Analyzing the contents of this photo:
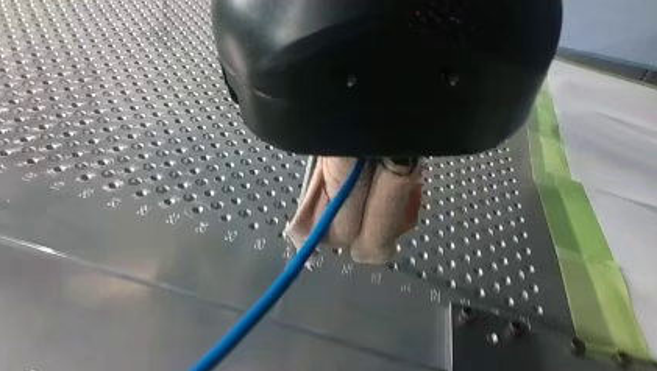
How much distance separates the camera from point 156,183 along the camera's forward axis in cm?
33.8

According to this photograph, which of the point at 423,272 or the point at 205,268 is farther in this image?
the point at 423,272

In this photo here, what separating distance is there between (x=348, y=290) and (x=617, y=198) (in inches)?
12.54

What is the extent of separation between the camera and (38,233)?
281 mm

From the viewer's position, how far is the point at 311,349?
254 mm

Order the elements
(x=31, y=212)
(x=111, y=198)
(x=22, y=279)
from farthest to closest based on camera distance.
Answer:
1. (x=111, y=198)
2. (x=31, y=212)
3. (x=22, y=279)

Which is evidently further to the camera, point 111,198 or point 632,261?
point 632,261

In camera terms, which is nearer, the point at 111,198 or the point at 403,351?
the point at 403,351

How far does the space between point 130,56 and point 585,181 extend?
1.555 feet

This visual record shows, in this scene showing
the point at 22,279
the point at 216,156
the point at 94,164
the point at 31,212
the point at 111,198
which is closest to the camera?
the point at 22,279

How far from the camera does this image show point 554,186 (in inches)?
17.69

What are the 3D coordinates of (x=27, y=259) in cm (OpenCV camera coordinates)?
(-16.7, 4.1, 26.4)

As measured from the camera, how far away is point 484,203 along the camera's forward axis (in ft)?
1.328

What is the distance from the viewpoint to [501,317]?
0.295m

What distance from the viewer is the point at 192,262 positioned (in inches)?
11.25

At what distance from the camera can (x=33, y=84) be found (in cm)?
40.8

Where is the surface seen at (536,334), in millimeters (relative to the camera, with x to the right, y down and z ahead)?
(130, 93, 294)

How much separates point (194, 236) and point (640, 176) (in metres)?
0.473

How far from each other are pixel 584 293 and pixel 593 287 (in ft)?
0.046

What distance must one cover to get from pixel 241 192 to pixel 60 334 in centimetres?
15.0

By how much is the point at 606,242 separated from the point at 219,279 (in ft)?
1.036

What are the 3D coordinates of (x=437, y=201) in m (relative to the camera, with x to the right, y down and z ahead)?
(0.090, 0.014, 0.391)

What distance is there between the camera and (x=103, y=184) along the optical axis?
0.325 meters
